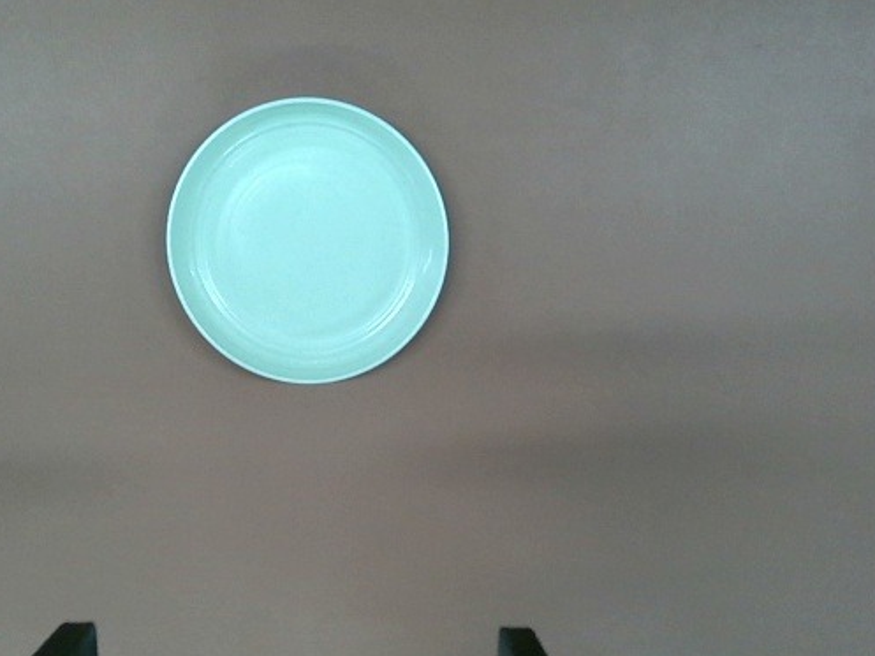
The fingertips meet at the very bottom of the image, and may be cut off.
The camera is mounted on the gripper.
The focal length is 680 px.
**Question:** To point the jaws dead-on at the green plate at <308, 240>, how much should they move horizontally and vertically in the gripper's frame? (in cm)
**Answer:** It's 1.6 centimeters left and 13.3 centimeters up in the gripper's frame.

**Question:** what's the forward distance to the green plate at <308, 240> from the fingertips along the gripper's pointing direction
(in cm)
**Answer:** 35.3 centimeters in the pointing direction.

